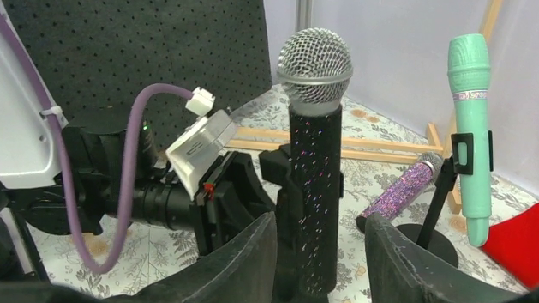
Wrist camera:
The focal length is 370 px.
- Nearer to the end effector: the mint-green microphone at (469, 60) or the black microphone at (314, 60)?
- The black microphone
